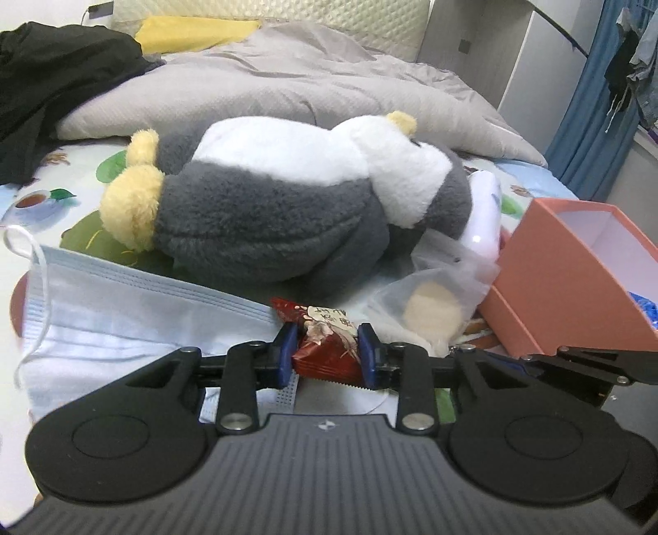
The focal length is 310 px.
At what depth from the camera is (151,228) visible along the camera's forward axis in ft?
0.474

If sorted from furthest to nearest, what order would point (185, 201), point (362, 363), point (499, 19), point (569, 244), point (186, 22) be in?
1. point (499, 19)
2. point (186, 22)
3. point (569, 244)
4. point (185, 201)
5. point (362, 363)

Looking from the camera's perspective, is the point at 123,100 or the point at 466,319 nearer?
the point at 466,319

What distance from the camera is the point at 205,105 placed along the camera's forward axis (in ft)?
1.204

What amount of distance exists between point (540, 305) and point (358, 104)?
38.3 cm

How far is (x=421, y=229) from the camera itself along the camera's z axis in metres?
0.241

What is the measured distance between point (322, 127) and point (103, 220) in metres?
0.354

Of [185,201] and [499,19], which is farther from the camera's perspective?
[499,19]

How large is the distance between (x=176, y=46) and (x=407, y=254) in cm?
143.4

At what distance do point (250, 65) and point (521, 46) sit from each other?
165.2 centimetres

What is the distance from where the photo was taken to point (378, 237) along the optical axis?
23.5 cm

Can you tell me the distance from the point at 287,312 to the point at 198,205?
75mm

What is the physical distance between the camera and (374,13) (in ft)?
4.361

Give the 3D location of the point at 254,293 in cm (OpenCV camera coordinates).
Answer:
(-4.8, 2.3, 19.6)

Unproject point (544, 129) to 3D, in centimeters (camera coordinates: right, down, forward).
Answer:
(157.0, -93.2, 169.0)

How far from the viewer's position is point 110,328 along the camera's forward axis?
0.439 ft

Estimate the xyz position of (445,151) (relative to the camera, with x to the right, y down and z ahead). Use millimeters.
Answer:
(114, -104, 274)

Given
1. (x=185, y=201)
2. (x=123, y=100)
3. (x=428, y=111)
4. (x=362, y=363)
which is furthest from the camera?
(x=428, y=111)

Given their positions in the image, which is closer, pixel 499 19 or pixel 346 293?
pixel 346 293

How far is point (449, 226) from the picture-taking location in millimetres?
247

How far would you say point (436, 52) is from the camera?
158.6 cm

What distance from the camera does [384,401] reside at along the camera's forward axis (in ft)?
0.615

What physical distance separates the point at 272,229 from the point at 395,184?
10.8cm
